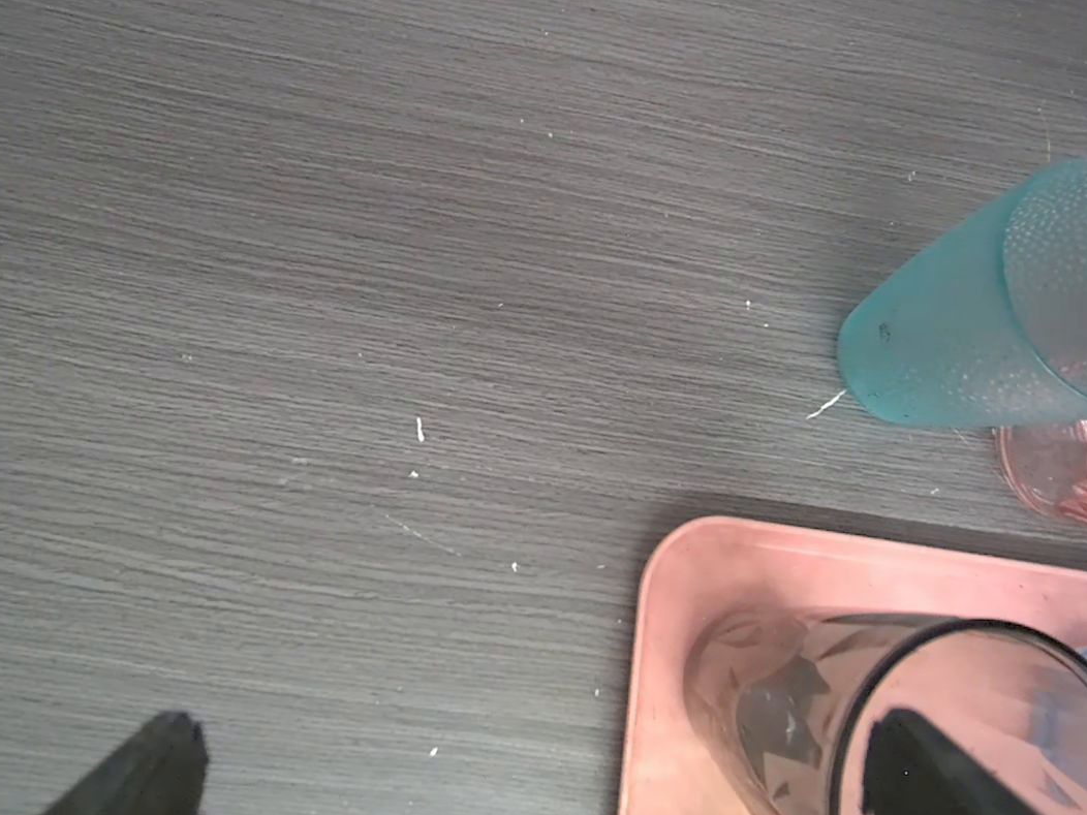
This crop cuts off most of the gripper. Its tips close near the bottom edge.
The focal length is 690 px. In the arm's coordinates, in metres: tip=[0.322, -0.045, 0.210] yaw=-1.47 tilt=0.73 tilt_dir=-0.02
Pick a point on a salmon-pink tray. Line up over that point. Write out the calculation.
Salmon-pink tray: pixel (721, 564)
Where the gripper would land: (470, 625)
Error right in the image ≈ 0.108 m
Error up in the image ≈ 0.021 m
Image right, in the arm's axes = (cos(yaw), sin(yaw)) = (cos(-1.47), sin(-1.47)) = (0.101, -0.995)
Image up, in the arm's axes = (-sin(yaw), cos(yaw)) = (0.995, 0.101)
Move = error right · image right + error up · image up = 0.108 · (0.101, -0.995) + 0.021 · (0.995, 0.101) = (0.032, -0.105) m
Target = tip + move = (0.322, -0.045) + (0.032, -0.105) = (0.354, -0.150) m
Distance to move = √(0.032² + (-0.105)²) = 0.110 m
Lined up before moving (within 0.02 m)? 0.110 ≥ 0.02, so no
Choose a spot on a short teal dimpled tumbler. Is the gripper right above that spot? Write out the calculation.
Short teal dimpled tumbler: pixel (1058, 311)
Where the gripper would land: (470, 625)
Error right in the image ≈ 0.176 m
Error up in the image ≈ 0.093 m
Image right, in the arm's axes = (cos(yaw), sin(yaw)) = (cos(-1.47), sin(-1.47)) = (0.101, -0.995)
Image up, in the arm's axes = (-sin(yaw), cos(yaw)) = (0.995, 0.101)
Move = error right · image right + error up · image up = 0.176 · (0.101, -0.995) + 0.093 · (0.995, 0.101) = (0.110, -0.166) m
Target = tip + move = (0.322, -0.045) + (0.110, -0.166) = (0.432, -0.211) m
Distance to move = √(0.110² + (-0.166)²) = 0.199 m
Lined up (within 0.02 m)? 0.199 ≥ 0.02, so no
